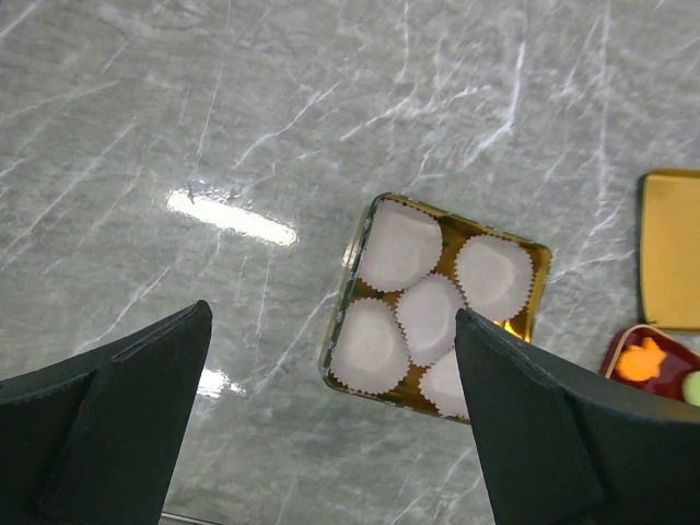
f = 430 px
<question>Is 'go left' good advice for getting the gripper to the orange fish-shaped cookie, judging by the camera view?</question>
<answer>no</answer>
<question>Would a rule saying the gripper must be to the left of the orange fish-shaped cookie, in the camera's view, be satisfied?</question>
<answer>yes</answer>
